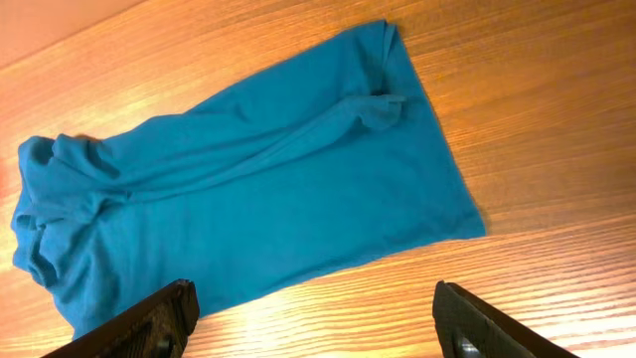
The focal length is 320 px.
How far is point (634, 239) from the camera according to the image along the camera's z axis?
363 mm

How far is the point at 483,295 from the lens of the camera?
396 millimetres

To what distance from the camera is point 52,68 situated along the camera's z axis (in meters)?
0.588

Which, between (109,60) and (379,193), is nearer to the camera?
(379,193)

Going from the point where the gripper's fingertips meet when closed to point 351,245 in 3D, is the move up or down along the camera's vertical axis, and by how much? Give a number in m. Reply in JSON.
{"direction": "down", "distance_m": 0.056}

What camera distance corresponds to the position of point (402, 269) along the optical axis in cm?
42.1

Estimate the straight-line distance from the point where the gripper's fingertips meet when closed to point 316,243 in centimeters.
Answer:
35.9

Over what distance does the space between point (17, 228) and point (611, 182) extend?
0.867m

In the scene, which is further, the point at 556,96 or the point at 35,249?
the point at 35,249

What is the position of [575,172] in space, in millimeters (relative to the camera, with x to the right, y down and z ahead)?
(312, -7, 380)

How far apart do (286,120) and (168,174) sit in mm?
206

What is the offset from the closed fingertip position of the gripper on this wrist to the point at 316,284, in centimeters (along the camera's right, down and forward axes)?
(0.3, 11.3, 35.2)

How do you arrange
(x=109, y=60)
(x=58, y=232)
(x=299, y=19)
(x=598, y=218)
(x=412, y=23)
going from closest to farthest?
1. (x=598, y=218)
2. (x=412, y=23)
3. (x=299, y=19)
4. (x=58, y=232)
5. (x=109, y=60)

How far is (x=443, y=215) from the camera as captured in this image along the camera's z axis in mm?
410

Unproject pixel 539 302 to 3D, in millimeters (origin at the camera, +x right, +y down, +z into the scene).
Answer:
(268, 149, 381)

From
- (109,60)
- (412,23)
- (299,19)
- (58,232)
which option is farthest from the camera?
(109,60)

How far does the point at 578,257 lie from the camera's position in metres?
0.375

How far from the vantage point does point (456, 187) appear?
410 mm

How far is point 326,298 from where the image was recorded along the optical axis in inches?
17.39

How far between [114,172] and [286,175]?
0.282 meters

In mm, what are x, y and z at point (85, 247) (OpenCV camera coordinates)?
(-379, 114, 529)

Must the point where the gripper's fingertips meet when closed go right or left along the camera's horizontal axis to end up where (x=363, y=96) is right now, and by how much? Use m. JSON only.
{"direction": "right", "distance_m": 0.059}

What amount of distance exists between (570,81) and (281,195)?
1.292 ft

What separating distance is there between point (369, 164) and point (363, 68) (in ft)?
0.415

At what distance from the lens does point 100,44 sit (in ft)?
1.849

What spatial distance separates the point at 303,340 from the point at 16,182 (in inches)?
23.59

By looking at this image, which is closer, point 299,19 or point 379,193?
point 379,193
